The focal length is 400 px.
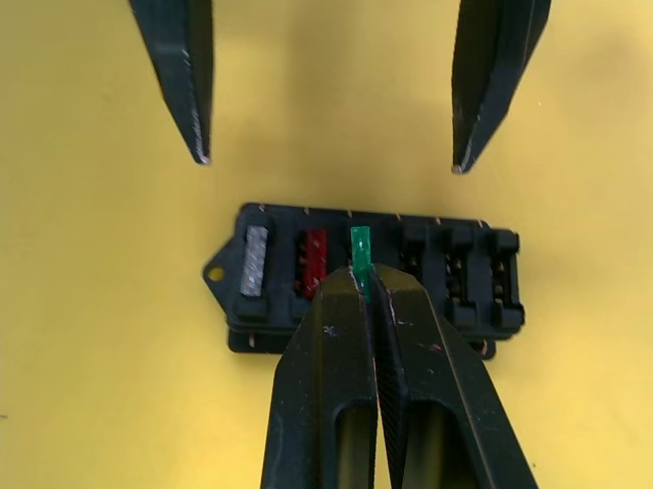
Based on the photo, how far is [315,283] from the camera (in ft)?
0.406

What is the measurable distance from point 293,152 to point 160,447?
0.108m

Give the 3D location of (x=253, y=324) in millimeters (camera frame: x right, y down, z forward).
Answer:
(-21, 24, 120)

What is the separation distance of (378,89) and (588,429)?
0.148 m

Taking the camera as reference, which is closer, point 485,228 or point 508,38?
point 508,38

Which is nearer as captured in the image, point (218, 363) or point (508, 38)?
point (508, 38)

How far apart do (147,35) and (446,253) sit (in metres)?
0.101

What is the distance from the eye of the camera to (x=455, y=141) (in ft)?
0.361

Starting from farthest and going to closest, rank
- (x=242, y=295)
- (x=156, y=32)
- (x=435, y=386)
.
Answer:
(x=242, y=295), (x=156, y=32), (x=435, y=386)

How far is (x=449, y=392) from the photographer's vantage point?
0.194 feet

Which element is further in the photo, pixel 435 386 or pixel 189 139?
pixel 189 139

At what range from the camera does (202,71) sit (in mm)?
94

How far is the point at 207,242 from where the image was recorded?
5.46 inches

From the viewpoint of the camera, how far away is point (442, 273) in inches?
5.05

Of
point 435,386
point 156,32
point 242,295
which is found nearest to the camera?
point 435,386

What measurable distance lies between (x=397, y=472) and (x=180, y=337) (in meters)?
0.088

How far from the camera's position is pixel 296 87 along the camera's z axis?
0.159 metres

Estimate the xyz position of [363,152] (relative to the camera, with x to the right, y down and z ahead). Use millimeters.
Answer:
(15, -35, 156)

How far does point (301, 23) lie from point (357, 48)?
0.083ft

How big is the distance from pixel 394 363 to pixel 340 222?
0.074 meters

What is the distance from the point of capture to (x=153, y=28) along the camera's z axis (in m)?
0.083

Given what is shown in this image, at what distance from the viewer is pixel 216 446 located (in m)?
0.122

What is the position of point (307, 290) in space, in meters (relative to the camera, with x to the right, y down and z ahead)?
(-0.005, 0.015, 0.124)
